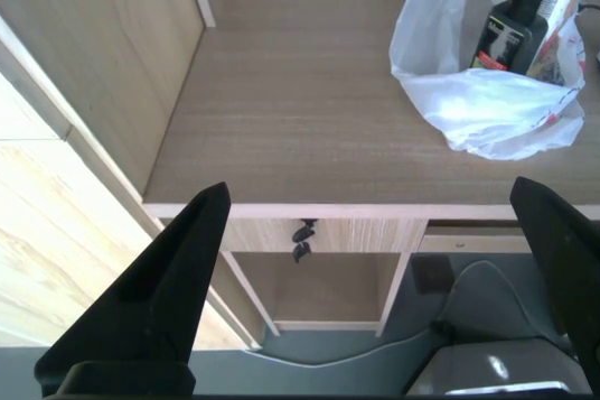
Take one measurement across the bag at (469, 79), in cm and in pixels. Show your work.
Real size ≈ 19.8 cm
Edges: (397, 78), (584, 81)
Size in pixels = √((584 − 397)² + (81 − 78)²) = 187 px
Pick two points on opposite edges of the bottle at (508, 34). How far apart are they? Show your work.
Real size ≈ 6.5 cm
Edges: (484, 25), (540, 46)
Size in pixels = √((540 − 484)² + (46 − 25)²) = 60 px
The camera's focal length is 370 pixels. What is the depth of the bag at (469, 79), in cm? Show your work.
Depth = focal length × real size ÷ size in pixels = 370 × 19.8 ÷ 187 = 39.2 cm
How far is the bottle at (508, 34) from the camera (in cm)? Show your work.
Depth = focal length × real size ÷ size in pixels = 370 × 6.5 ÷ 60 = 40.1 cm
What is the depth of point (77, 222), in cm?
39.9
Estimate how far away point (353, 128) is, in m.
0.447
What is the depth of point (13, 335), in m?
0.836
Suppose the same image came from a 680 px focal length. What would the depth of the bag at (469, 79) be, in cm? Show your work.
Depth = focal length × real size ÷ size in pixels = 680 × 19.8 ÷ 187 = 72.0 cm
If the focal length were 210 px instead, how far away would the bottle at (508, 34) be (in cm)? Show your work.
Depth = focal length × real size ÷ size in pixels = 210 × 6.5 ÷ 60 = 22.8 cm
